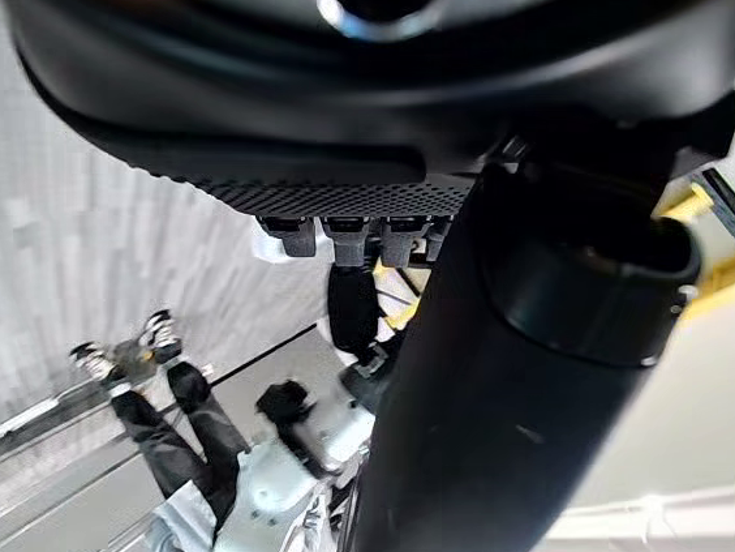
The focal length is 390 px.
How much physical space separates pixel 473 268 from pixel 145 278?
4.763 ft

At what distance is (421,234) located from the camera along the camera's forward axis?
14.4 centimetres

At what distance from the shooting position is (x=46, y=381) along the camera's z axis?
1464mm

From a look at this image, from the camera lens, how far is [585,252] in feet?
0.17

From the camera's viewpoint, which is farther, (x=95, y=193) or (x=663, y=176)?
(x=95, y=193)

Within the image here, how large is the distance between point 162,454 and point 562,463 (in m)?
1.80

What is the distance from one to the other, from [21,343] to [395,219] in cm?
149.4

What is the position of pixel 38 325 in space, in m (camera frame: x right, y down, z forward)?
(-0.963, 0.146, 1.171)

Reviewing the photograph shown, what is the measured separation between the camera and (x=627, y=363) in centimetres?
5.5

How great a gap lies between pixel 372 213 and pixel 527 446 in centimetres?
5.9

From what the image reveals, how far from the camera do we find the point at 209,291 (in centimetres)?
167.0

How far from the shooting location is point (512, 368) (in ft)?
0.19

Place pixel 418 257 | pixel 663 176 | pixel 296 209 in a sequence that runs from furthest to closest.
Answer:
pixel 418 257, pixel 296 209, pixel 663 176

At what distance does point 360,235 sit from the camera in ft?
0.49

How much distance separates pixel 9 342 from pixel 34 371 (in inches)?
10.77

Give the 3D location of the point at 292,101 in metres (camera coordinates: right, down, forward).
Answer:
(-0.009, -0.022, 0.051)

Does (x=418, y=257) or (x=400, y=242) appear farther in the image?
(x=418, y=257)

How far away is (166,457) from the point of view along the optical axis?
1.52m

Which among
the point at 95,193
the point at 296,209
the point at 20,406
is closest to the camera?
the point at 296,209

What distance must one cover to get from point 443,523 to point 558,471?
2.6cm

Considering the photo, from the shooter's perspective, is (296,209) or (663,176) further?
(296,209)

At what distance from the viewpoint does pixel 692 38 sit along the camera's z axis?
0.141 ft

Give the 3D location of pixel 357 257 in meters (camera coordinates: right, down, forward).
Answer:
(-0.004, -0.008, 0.178)
